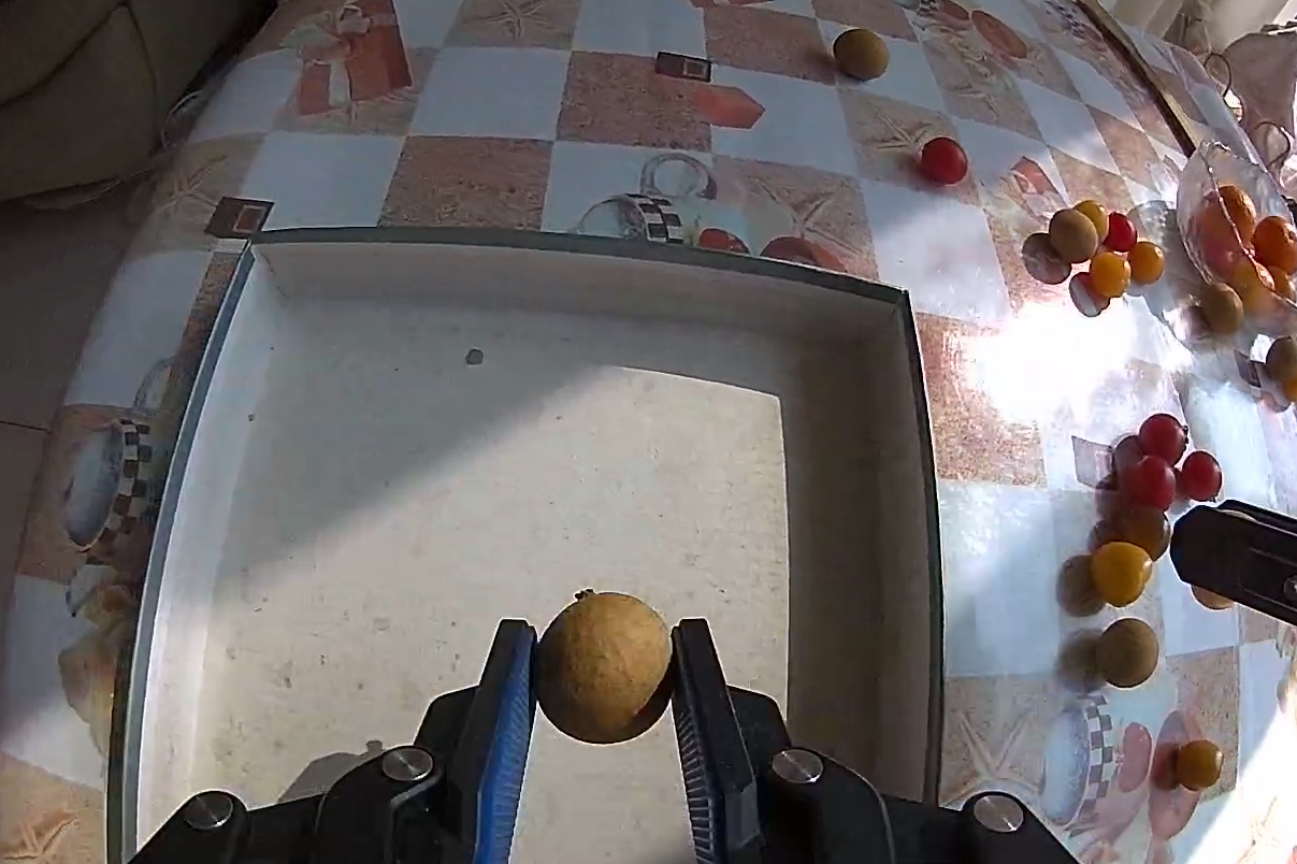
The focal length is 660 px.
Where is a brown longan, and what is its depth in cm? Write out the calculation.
Location: (605, 665)
Edge pixels: (600, 744), (607, 591)
Size in the image = √((607 - 600)² + (744 - 591)²) = 153 px
Actual size ≈ 2.7 cm
Depth = focal length · actual size / size in the image = 660 · 2.7 / 153 = 11.6 cm
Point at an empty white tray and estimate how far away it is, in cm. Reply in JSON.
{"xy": [918, 487], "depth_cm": 17.6}
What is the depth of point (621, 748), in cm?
17.0
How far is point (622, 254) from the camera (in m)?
0.190
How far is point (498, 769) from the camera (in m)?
0.077
